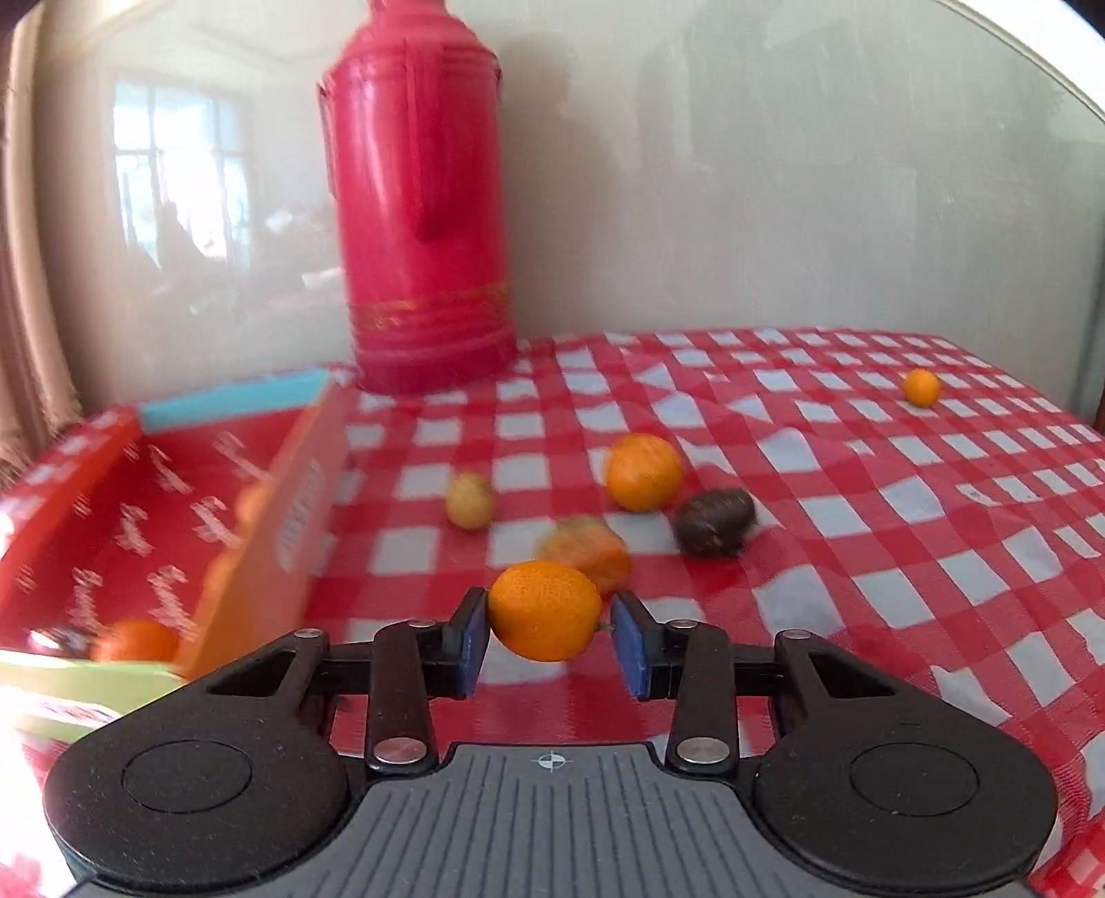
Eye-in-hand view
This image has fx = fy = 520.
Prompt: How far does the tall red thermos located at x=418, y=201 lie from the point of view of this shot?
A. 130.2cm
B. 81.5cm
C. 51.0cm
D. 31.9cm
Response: D. 31.9cm

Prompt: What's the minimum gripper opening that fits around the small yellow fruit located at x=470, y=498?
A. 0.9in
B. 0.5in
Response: A. 0.9in

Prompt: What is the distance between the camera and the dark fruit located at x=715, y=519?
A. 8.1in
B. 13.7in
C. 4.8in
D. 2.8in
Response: A. 8.1in

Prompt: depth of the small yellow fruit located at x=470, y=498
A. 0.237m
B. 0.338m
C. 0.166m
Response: A. 0.237m

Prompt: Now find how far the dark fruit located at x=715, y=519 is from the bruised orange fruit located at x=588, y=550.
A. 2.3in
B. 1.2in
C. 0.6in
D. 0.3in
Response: A. 2.3in

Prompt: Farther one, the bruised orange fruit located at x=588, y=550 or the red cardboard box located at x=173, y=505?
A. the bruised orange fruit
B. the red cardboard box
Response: B. the red cardboard box

